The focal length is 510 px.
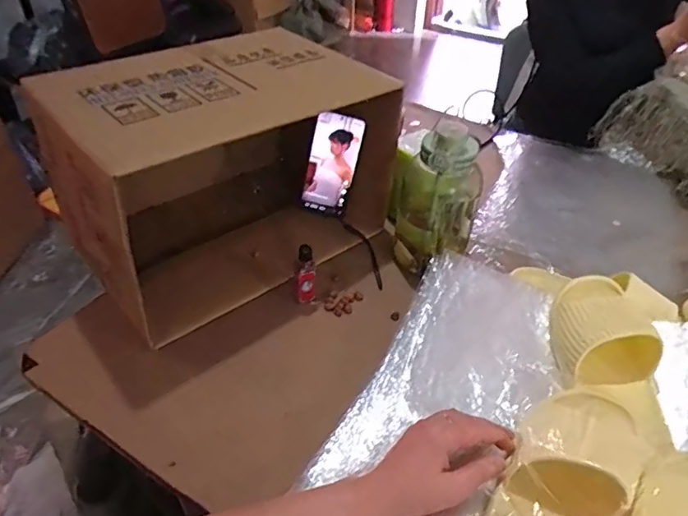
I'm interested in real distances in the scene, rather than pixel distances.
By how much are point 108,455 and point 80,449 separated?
0.294ft

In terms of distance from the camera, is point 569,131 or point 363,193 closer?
point 363,193

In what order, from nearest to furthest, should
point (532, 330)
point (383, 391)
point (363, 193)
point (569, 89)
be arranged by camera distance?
1. point (383, 391)
2. point (532, 330)
3. point (363, 193)
4. point (569, 89)

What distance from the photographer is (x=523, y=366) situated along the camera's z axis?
567 mm

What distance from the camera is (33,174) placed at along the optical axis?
1978mm

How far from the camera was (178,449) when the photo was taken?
53.6 centimetres

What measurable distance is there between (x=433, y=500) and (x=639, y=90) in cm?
92.8

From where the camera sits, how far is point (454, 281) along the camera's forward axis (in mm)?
650

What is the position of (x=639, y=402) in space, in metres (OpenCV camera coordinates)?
(0.310, 0.151, 0.537)

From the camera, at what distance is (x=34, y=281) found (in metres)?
1.79

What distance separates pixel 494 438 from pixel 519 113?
1039mm

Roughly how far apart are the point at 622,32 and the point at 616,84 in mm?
108

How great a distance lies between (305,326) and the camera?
0.67 meters

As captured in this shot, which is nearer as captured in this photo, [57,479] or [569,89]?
[57,479]

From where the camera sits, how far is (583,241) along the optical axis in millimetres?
820

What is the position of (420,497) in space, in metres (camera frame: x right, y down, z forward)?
(0.067, 0.211, 0.450)

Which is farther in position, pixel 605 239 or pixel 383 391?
pixel 605 239

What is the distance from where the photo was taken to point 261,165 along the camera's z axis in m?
0.97

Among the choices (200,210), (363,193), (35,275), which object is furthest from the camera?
(35,275)

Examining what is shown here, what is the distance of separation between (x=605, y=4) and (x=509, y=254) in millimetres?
706

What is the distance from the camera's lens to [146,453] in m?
0.53

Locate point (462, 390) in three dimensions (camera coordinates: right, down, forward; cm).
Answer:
(13.1, 14.7, 56.8)

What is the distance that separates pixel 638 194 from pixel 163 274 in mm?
808
